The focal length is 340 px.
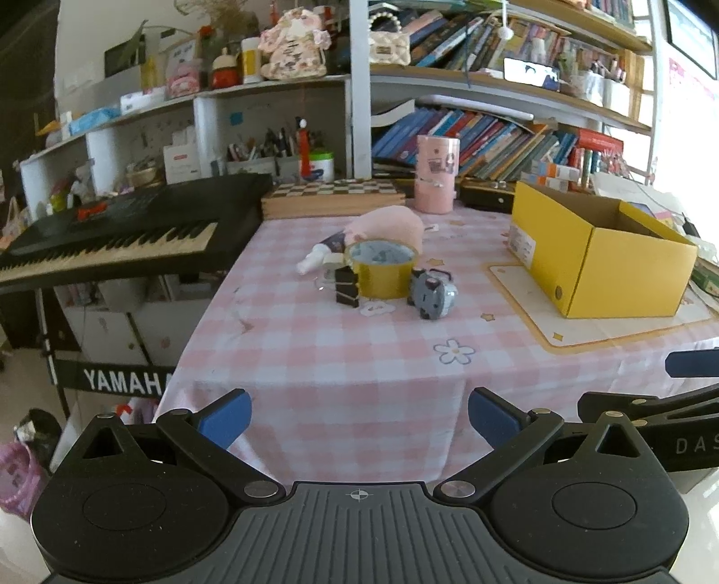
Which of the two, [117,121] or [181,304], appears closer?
[117,121]

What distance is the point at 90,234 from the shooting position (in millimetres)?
582

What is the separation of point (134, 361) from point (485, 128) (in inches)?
55.60

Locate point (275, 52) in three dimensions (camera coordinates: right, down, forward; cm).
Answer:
(-18.9, -56.5, 56.3)

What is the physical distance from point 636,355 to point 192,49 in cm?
122.7

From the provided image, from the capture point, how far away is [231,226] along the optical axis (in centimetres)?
56.2

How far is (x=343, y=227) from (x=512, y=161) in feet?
1.857

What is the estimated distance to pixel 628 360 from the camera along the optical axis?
29.5 cm

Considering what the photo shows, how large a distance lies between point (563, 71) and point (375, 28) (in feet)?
1.757

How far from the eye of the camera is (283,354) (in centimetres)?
31.0

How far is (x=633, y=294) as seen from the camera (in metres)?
0.328

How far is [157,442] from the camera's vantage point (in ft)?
0.255

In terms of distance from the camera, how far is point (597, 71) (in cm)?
57.3

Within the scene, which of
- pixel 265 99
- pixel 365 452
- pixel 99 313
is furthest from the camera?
pixel 99 313

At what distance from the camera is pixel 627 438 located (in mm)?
65

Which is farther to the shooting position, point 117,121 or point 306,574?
point 117,121

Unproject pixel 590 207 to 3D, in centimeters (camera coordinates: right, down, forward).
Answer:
(40.1, -18.0, 47.2)

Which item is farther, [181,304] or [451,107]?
[181,304]

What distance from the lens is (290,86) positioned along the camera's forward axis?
29.39 inches

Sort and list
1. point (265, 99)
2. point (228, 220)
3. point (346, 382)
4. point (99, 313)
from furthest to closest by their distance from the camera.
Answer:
point (99, 313), point (265, 99), point (228, 220), point (346, 382)

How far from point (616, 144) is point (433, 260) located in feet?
3.033

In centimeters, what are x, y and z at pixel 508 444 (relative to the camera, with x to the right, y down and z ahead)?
(3.7, 3.4, 7.4)

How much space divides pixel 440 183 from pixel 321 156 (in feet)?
1.077
